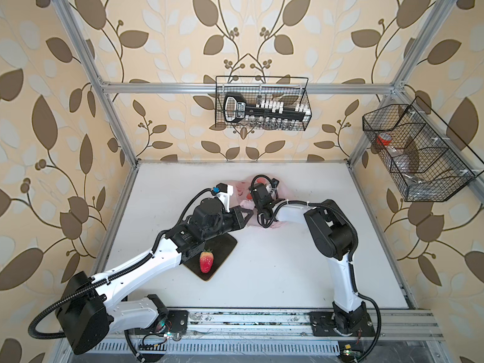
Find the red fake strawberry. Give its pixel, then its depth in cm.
(207, 257), 84.9 cm
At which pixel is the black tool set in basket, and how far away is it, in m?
(236, 109), 0.860 m
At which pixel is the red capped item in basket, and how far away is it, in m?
(385, 138), 0.899 m
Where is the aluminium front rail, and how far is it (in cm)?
(403, 323), 76.1 cm
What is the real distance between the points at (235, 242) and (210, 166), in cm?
46.4
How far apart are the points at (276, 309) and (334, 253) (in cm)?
35.6
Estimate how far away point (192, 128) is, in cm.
111.3
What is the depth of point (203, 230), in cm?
56.7
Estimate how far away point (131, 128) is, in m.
1.12
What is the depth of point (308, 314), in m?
0.78
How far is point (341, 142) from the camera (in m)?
1.18
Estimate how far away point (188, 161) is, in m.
1.25
